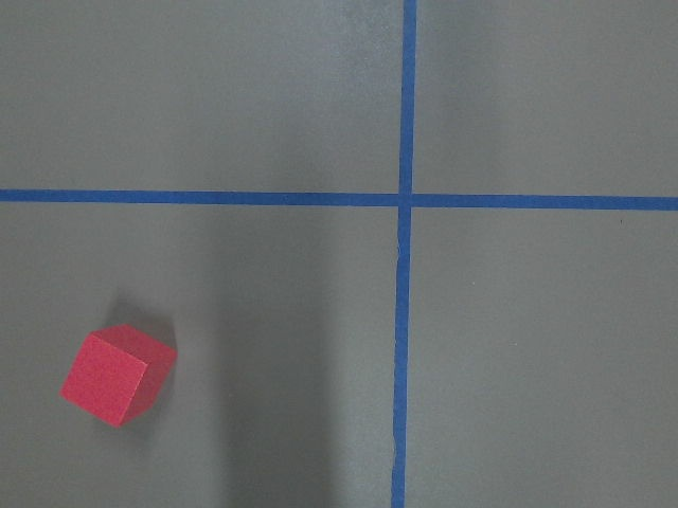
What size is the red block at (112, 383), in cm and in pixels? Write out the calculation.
True size ≈ 6.7 cm
Endpoints: (96, 415), (139, 332)
Apparent size = sqrt((139 - 96)^2 + (415 - 332)^2) = 93 px
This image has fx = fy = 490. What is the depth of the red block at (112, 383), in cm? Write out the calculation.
Distance from the camera = focal length * true size / apparent size = 490 * 6.7 / 93 = 35.3 cm
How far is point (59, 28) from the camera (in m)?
0.399
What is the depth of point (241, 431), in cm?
38.5
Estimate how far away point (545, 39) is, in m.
0.371
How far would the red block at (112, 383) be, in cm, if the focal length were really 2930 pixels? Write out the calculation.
Distance from the camera = focal length * true size / apparent size = 2930 * 6.7 / 93 = 211.1 cm
